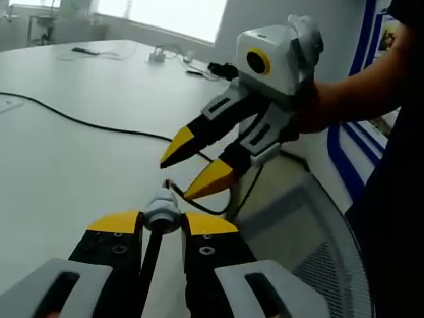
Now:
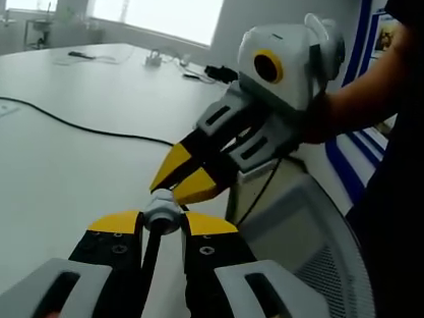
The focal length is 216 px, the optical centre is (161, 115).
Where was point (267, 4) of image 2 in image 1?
[272, 2]
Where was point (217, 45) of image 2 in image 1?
[221, 42]
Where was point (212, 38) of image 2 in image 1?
[216, 35]
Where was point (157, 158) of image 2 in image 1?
[159, 154]
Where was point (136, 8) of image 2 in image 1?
[140, 4]
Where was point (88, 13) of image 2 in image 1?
[93, 9]
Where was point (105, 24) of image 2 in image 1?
[108, 20]
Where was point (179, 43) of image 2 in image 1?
[183, 39]
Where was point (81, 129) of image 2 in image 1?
[85, 125]
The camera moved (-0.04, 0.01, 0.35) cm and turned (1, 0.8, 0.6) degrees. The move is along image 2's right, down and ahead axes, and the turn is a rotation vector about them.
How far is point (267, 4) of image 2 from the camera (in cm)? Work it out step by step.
In image 1: (272, 2)
Lens distortion: too large to triangulate
Depth ~ 190.8 cm
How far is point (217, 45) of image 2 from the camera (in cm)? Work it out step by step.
In image 1: (221, 42)
Lens distortion: too large to triangulate
Depth ~ 227.9 cm
